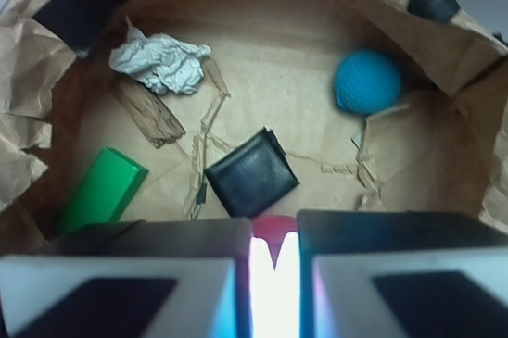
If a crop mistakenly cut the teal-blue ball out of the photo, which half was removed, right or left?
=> right
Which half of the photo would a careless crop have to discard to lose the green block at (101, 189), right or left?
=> left
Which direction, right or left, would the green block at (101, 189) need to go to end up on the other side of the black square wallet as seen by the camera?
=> right
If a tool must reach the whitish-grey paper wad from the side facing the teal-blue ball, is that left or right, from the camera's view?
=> right
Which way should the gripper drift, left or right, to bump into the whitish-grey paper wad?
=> left
